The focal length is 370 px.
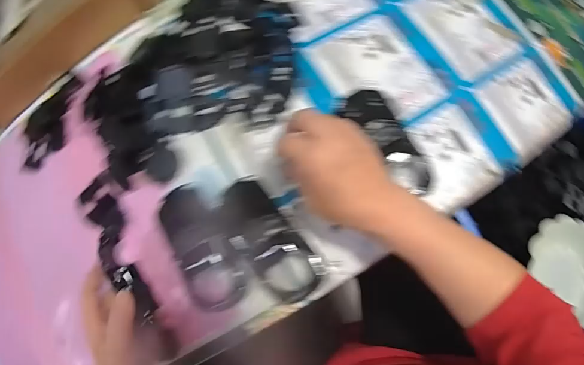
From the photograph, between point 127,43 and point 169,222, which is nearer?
point 169,222

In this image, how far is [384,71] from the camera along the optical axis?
40.2 cm

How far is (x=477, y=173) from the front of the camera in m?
0.36

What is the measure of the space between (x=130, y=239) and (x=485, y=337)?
1.207 feet

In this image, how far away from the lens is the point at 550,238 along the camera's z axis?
568mm

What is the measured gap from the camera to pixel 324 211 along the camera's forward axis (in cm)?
29.9

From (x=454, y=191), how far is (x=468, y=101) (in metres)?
0.11

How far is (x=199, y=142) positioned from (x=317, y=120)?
151mm

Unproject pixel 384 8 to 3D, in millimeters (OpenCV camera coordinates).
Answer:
(114, -222, 419)

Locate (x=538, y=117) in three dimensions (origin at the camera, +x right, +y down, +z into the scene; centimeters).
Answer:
(29.5, -7.9, 36.6)

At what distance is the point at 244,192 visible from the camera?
37.7 cm

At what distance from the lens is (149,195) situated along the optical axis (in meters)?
0.39

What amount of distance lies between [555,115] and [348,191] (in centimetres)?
30.7

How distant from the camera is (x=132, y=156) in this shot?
393mm

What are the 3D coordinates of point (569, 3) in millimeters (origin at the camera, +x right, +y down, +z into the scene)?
(426, -284, 400)

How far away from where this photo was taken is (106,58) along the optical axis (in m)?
0.43

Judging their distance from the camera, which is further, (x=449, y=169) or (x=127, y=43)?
(x=127, y=43)

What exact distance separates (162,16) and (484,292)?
49.2 centimetres

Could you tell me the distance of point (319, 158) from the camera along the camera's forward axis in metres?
0.29

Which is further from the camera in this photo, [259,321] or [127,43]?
[127,43]

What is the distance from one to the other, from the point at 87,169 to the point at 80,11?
0.21 meters
